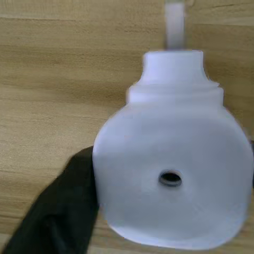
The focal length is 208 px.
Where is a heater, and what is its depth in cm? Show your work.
Position in the image: (171, 177)
Opposite edges: (95, 140), (253, 156)
Apparent span = sqrt((253 - 95)^2 + (156 - 140)^2) = 159 px
Actual span: about 5.7 cm
Distance from the camera = focal length * actual span / apparent span = 208 * 5.7 / 159 = 7.5 cm
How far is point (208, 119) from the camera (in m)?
0.068
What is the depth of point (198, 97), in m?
0.070
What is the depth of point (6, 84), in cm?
11.7
